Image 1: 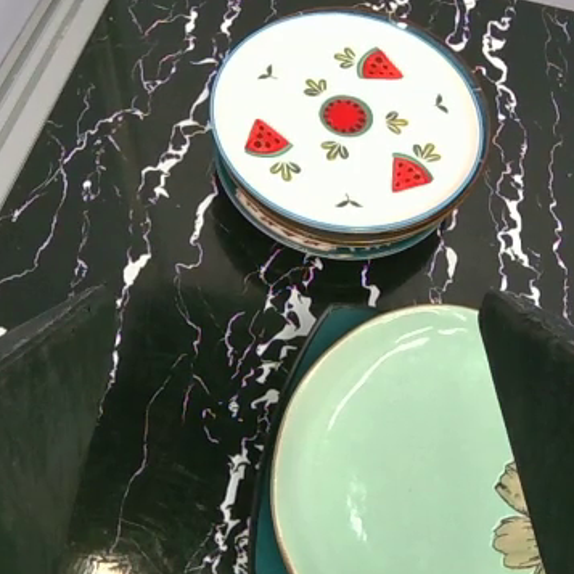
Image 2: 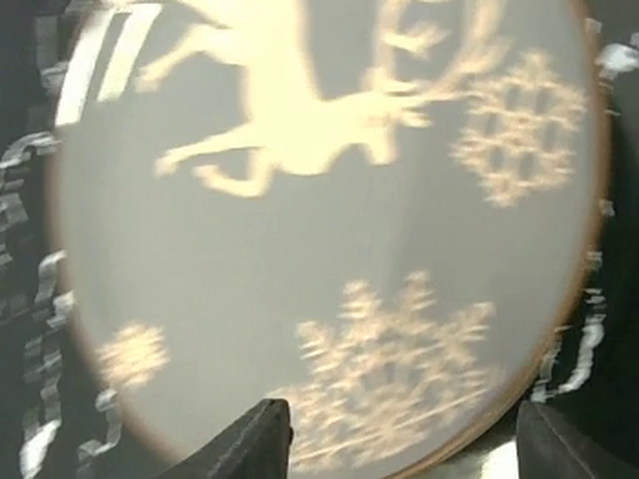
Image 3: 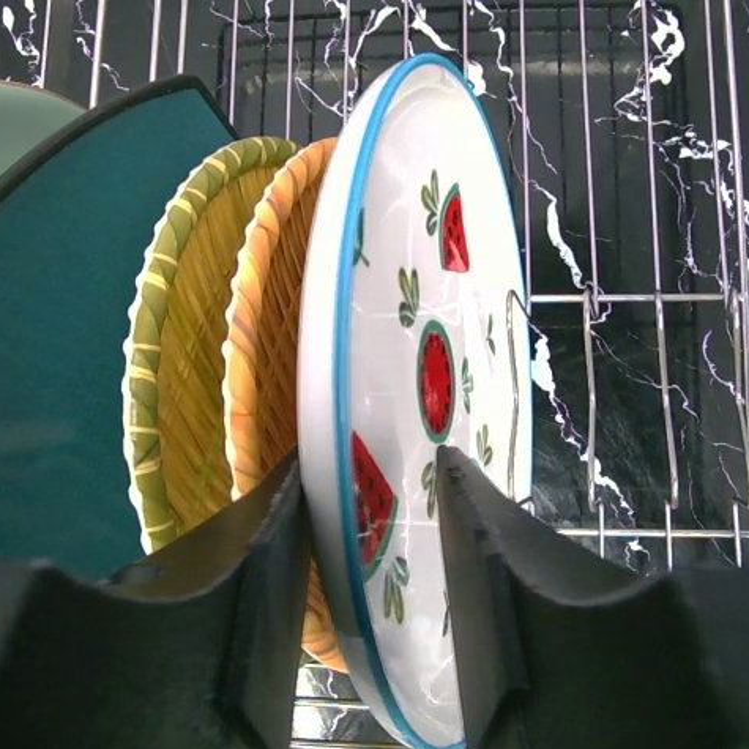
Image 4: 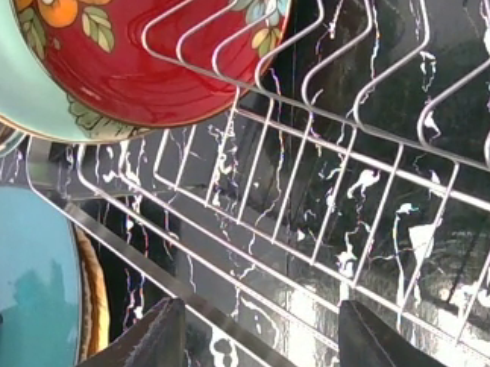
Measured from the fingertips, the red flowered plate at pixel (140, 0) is 24 centimeters away.
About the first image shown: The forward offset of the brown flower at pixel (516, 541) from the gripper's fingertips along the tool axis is 1 centimeter.
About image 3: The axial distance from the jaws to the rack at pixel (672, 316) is 15 centimeters.
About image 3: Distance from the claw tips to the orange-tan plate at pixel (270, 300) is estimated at 5 centimeters.
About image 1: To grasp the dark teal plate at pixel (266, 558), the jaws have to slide left.
